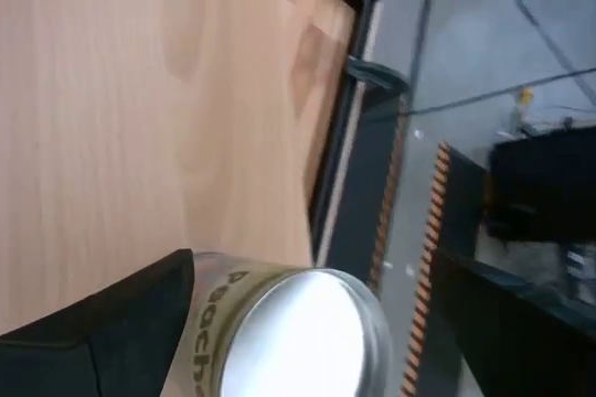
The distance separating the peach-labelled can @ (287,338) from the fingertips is 2.8 cm.
